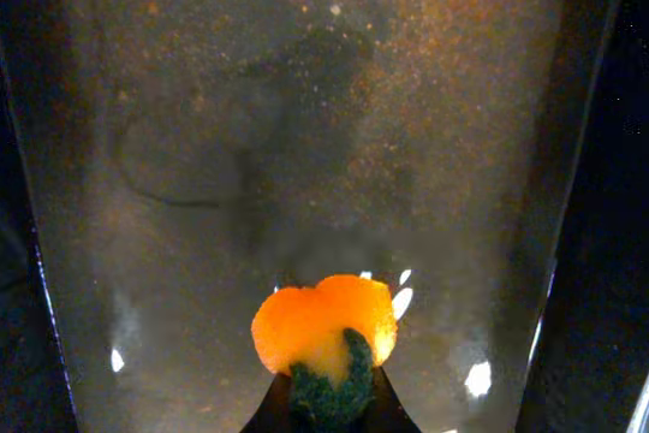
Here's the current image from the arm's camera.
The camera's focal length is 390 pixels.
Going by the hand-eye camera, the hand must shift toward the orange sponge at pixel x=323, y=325 up.
